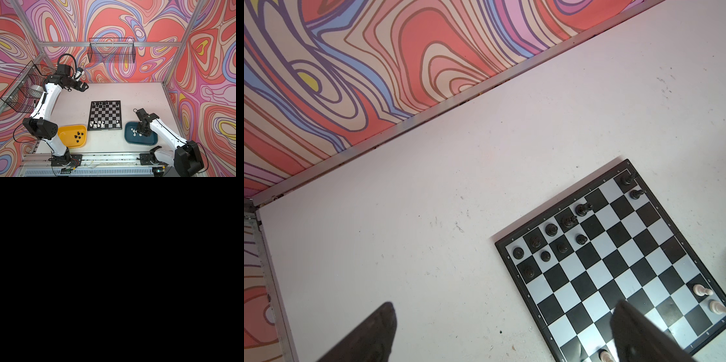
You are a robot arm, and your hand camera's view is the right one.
how should u move the fingers to reach the white chessmen near (605,358) (side, height, depth)
Answer:
15.4 centimeters to the right, then 26.2 centimeters down, then 12.1 centimeters forward
What is the projected distance from the fingertips to the board near (609,264) along the approach direction?
Answer:
20.5 centimeters
Operator question: is the board near (609,264) to the gripper's left in this view?
Answer:
no
